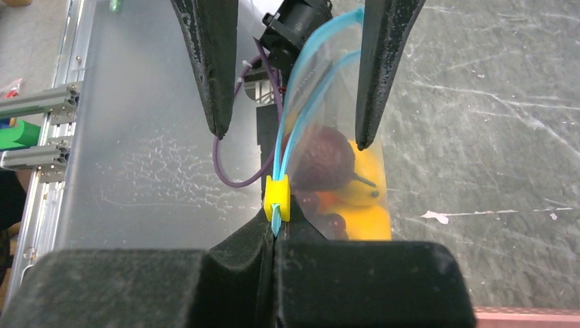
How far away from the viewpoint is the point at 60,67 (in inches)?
24.83

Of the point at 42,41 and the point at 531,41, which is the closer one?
the point at 531,41

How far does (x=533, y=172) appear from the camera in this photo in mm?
376

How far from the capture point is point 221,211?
45.8cm

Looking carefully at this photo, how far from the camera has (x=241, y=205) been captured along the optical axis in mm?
452

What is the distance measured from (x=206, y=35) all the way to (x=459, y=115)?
0.414 m

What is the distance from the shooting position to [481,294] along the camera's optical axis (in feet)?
1.168

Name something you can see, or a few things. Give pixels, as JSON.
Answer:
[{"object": "yellow slider", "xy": [277, 198]}, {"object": "teal zipper", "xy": [279, 171]}]

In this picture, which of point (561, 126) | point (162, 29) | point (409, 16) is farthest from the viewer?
point (162, 29)

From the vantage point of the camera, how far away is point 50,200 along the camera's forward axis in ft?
1.795

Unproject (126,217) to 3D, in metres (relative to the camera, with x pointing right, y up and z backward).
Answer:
(-0.285, -0.093, -0.496)

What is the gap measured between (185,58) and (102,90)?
189 mm

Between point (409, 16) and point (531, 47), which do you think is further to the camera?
point (531, 47)

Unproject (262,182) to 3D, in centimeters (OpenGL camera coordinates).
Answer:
(-5.0, -3.0, -45.2)

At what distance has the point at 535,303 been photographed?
1.121 feet

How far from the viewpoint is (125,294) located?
0.030 m

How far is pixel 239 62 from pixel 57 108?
0.389 m

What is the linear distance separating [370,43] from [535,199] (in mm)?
392
